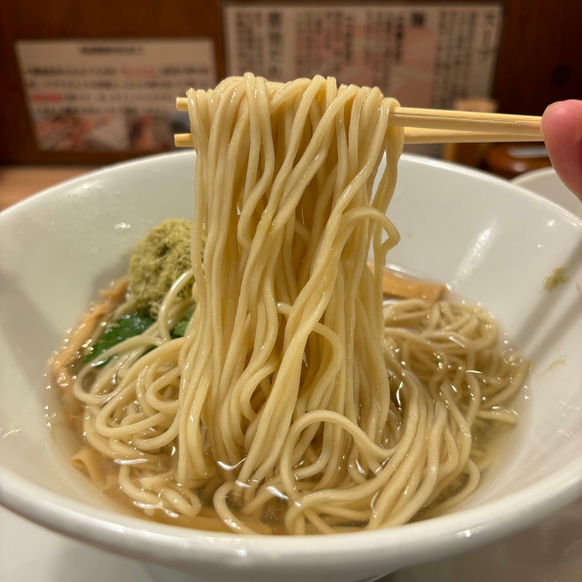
- deeper of the green powder mound at (160, 263) and the wooden chopsticks at (441, 126): The green powder mound
- the green powder mound at (160, 263) measured length: 4.6 cm
